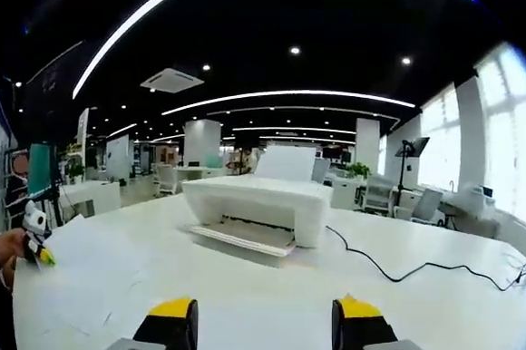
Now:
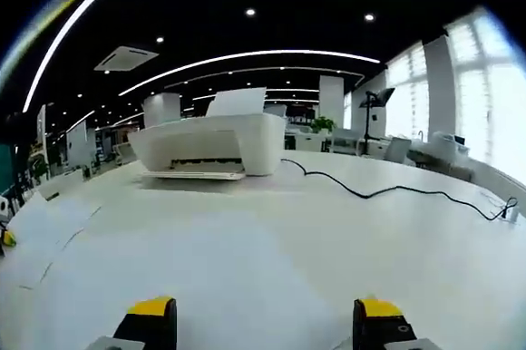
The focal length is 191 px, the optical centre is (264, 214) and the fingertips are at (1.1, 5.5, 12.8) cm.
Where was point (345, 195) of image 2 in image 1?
[381, 279]
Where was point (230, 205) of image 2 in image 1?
[281, 284]
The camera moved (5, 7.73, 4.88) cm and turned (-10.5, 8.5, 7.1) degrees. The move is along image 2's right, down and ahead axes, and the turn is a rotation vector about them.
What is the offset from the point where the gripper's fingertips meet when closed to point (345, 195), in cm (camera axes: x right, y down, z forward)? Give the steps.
In image 1: (381, 279)
Lens distortion: too large to triangulate
Depth ≈ 33.0 cm
Right of the camera ≈ 15.0 cm
Down from the camera ≈ -3.6 cm
Offset = (right, down, depth) − fingertips = (15.0, -3.6, 33.0) − (1.1, 5.5, 12.8) = (13.9, -9.1, 20.2) cm
Between the fingers? no
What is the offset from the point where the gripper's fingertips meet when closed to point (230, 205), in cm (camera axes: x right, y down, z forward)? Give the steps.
In image 1: (281, 284)
Lens distortion: too large to triangulate
Depth ≈ 29.0 cm
Right of the camera = (x − centre x) × depth / focal length = (230 − 264) × 29.0 / 191 = -5.2 cm
Down from the camera = (y − centre y) × depth / focal length = (205 − 214) × 29.0 / 191 = -1.4 cm
Offset = (right, down, depth) − fingertips = (-5.2, -1.4, 29.0) − (1.1, 5.5, 12.8) = (-6.3, -6.9, 16.2) cm
Between the fingers? no
